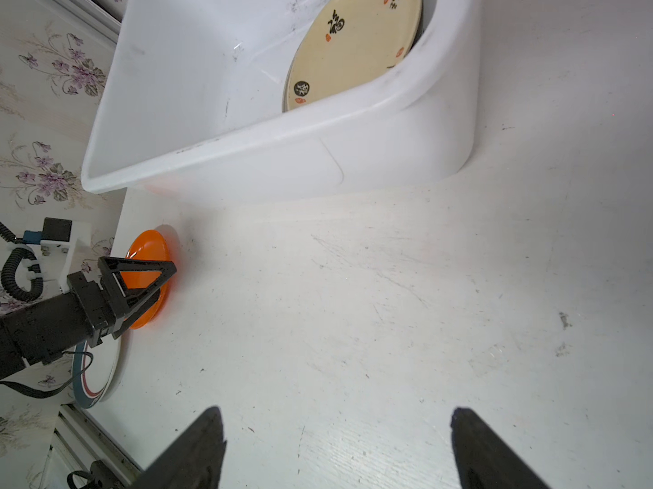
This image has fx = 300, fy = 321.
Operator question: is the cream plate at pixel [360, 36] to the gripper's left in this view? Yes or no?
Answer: no
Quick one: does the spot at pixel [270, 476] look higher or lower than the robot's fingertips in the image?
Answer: lower
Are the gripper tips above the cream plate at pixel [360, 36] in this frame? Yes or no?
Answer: no
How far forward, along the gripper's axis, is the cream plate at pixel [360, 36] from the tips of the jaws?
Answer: 11.1 in
